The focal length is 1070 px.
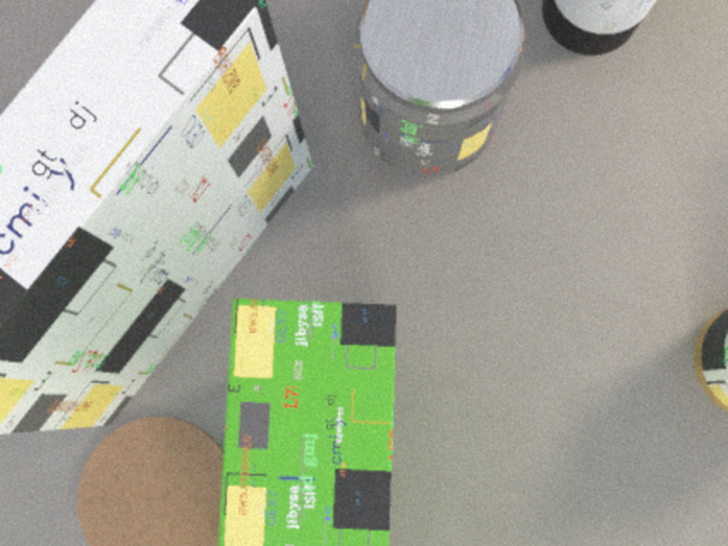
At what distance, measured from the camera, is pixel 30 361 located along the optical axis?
0.419 m

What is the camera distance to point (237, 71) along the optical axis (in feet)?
1.328

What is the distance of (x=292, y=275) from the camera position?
645 mm

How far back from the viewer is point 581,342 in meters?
0.638

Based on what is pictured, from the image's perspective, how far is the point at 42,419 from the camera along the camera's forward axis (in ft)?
1.616

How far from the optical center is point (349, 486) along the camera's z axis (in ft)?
1.100

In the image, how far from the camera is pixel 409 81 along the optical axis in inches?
19.87

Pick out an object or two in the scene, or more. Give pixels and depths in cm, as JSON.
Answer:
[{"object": "jar", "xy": [436, 62], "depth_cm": 50.6}, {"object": "coaster", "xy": [153, 498], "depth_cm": 62.7}]
